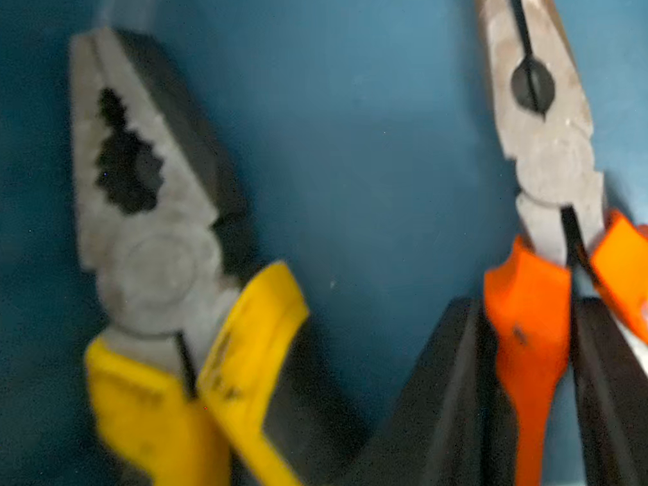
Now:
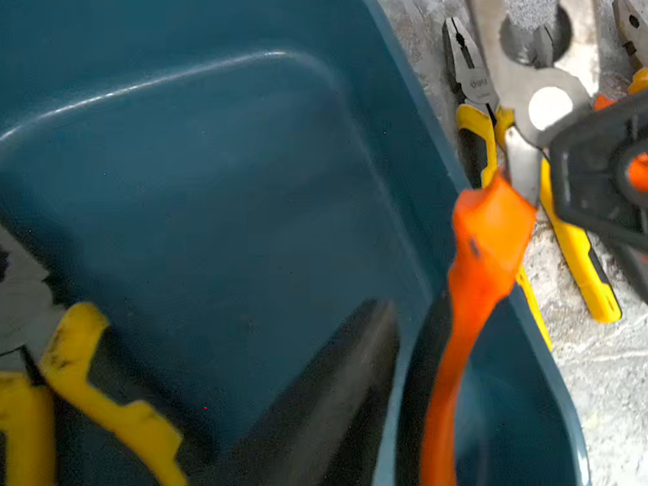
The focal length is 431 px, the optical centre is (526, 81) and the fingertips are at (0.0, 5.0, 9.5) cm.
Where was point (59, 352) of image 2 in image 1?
[224, 372]
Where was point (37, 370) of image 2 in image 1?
[196, 384]
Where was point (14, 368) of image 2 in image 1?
[167, 366]
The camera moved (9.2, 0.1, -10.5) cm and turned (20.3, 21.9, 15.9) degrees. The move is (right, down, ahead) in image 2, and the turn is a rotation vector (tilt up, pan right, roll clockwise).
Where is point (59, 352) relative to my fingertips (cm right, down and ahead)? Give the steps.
Same point in image 1: (224, 372)
Lens distortion: small
With the camera's turn undone = (224, 372) rotated by (-20.3, -21.9, -15.9) degrees = (-263, 1327)
Parallax in y = 1327 - 352 = 975 px
Pixels from centre = 1327 - 81 = 1246 px
Depth = (focal length * move down - pixels from centre * move ahead) / parallax = (431 * 0.1 - 1246 * (-10.5)) / 975 = (43.1 - (-13083)) / 975 = 13126.1 / 975 = 13.5 cm
Right of the camera ≈ -14.6 cm
Down from the camera ≈ 8.1 cm
Offset = (right, down, depth) - fingertips = (-14.6, 8.1, 13.5) - (0.0, 5.0, 9.5) = (-14.6, 3.1, 4.0) cm
If I closed now, would that point be between the fingertips? no
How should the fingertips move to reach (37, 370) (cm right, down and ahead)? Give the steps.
Same point in image 1: (196, 384)
Lens distortion: small
With the camera's turn undone = (196, 384) rotated by (-20.3, -21.9, -15.9) degrees = (-398, 1493)
Parallax in y = 1493 - 370 = 1123 px
Pixels from centre = 1493 - 81 = 1412 px
Depth = (focal length * move down - pixels from centre * move ahead) / parallax = (431 * 0.1 - 1412 * (-10.5)) / 1123 = (43.1 - (-14826)) / 1123 = 14869.1 / 1123 = 13.2 cm
Right of the camera ≈ -15.0 cm
Down from the camera ≈ 8.4 cm
Offset = (right, down, depth) - fingertips = (-15.0, 8.4, 13.2) - (0.0, 5.0, 9.5) = (-15.0, 3.4, 3.7) cm
If I closed now, would that point be between the fingertips? no
